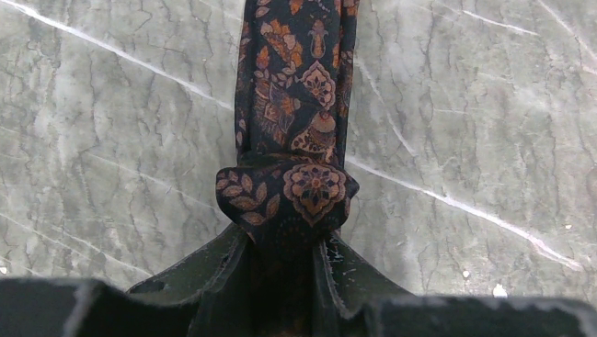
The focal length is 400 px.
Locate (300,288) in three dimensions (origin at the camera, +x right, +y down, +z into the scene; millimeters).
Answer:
(1, 36, 119)

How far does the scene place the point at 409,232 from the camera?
6.04 inches

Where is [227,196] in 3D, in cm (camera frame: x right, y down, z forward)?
(-2.0, 0.8, 11.5)

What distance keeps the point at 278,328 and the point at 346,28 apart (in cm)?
11.2

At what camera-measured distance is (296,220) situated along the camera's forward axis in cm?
11.2

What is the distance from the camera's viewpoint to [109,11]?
6.58 inches

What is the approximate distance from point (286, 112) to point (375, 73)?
42mm

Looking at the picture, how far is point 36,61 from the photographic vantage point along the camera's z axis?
6.53 inches

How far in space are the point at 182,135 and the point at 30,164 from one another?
0.208ft

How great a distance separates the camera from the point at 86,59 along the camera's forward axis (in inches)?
6.51

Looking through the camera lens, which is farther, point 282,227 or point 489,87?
point 489,87

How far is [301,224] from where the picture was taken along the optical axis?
11.3cm

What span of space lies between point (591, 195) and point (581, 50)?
0.06 meters

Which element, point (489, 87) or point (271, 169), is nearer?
point (271, 169)

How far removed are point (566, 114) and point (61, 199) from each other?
20.5cm

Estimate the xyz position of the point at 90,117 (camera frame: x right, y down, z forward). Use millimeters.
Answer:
(-85, -21, 163)

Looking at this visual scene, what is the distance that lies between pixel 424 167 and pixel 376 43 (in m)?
0.05

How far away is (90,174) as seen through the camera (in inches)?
6.31

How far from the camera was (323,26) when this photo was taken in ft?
0.49

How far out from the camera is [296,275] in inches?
4.63

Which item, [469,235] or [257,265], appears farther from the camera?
[469,235]
